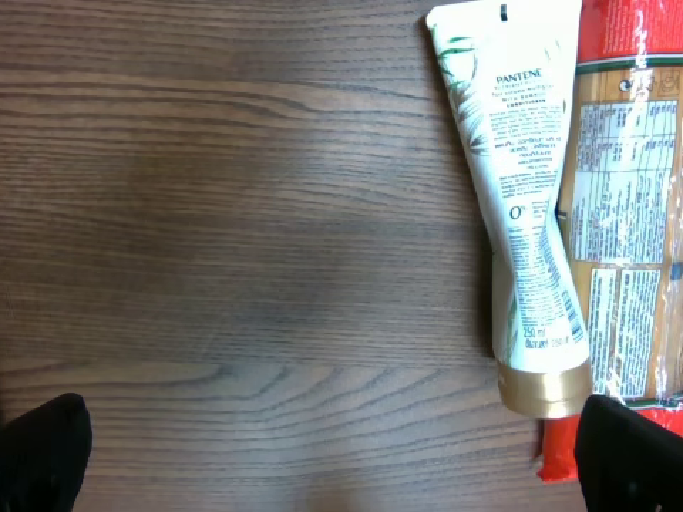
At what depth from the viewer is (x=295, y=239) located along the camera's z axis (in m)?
0.262

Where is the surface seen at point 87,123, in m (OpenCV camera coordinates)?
(-0.135, -0.070, 0.239)

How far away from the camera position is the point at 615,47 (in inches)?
8.87

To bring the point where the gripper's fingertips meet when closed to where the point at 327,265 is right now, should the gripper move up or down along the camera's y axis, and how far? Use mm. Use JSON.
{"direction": "up", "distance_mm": 29}

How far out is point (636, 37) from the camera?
0.224 m

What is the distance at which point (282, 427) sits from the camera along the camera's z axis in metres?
0.289

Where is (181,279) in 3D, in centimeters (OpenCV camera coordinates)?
(-9.2, 1.3, 26.3)

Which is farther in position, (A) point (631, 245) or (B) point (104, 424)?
(B) point (104, 424)

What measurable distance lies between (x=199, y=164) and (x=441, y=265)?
5.82 inches

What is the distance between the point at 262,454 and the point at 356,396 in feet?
0.236

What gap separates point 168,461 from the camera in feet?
0.949

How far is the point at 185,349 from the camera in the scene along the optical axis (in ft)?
0.894

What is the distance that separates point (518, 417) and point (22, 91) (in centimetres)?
34.5

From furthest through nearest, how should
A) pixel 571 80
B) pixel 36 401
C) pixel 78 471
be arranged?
pixel 36 401
pixel 571 80
pixel 78 471

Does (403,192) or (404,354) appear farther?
(404,354)

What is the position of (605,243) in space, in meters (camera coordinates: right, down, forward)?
(0.139, -0.006, 0.248)

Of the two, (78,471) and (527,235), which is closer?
(78,471)

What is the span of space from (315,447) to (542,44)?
0.853 feet

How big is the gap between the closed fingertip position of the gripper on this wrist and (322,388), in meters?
0.196

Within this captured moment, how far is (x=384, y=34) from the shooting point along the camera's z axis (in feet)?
0.788

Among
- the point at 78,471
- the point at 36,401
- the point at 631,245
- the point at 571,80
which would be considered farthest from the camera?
the point at 36,401

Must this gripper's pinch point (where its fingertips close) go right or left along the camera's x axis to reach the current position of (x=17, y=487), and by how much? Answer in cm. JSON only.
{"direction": "left", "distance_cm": 4.9}

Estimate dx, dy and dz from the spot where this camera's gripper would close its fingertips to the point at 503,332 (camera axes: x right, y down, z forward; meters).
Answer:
(0.087, 0.005, 0.146)

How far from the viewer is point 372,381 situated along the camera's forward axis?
0.286 metres

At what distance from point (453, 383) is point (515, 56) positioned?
0.188 metres

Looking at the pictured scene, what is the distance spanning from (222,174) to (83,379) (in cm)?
15.2

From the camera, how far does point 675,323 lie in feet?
0.827
